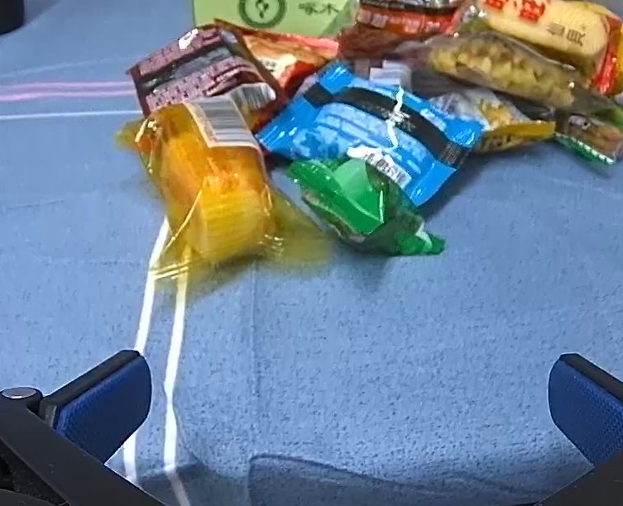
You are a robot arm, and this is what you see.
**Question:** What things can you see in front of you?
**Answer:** I can see a pile of colourful snack packets, a green box behind them, a blue cloth with pale stripes, and my two gripper fingers.

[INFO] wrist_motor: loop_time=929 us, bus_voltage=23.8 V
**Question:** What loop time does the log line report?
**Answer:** 929 us

**Question:** What depth would a depth sensor at the camera report for the green packet at <362, 207>? (Unit: mm) Roughly is fine. Spell it out.
**Answer:** two hundred forty-eight millimetres

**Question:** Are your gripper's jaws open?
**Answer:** Yes, they're open.

**Question:** Could you estimate how far the blue packet at <366, 129> is from the camera? (Unit: mm) Roughly is fine. Spell it out.
**Answer:** three hundred six millimetres

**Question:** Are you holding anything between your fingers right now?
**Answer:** No, there is nothing between my fingers.

**Question:** Report the depth value at the yellow cake pack at <211, 183>. (Unit: mm) Roughly is fine. Spell it out.
**Answer:** two hundred forty-nine millimetres

